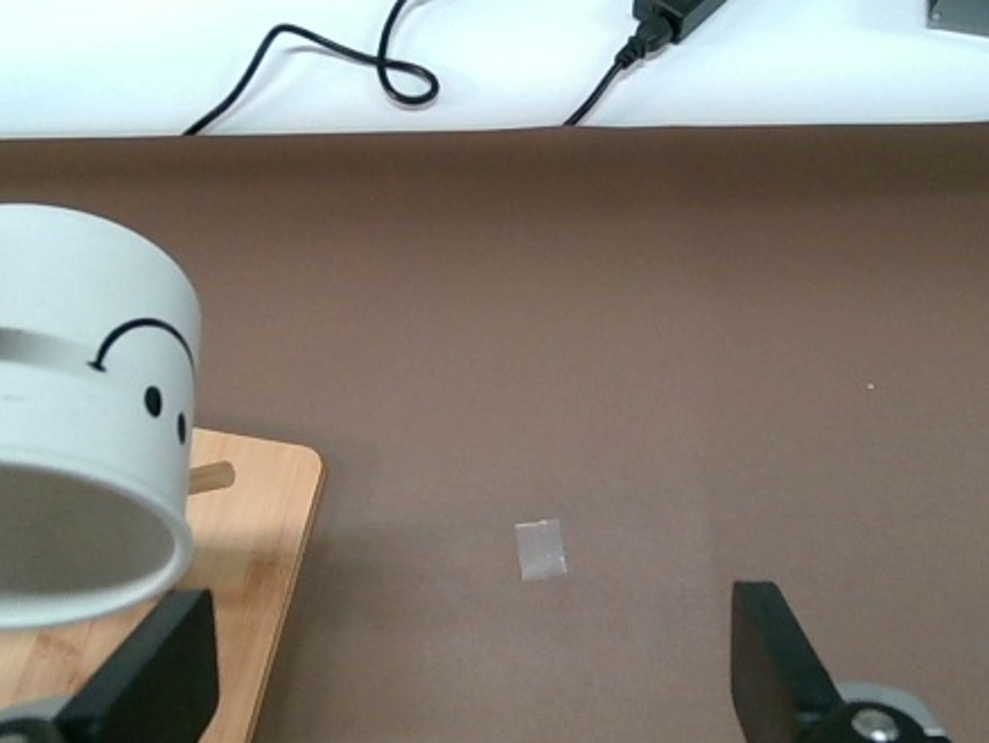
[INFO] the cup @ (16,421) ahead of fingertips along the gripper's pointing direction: 34 mm
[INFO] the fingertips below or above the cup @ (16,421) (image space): Below
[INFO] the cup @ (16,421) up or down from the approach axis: Up
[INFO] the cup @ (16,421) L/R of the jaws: Left
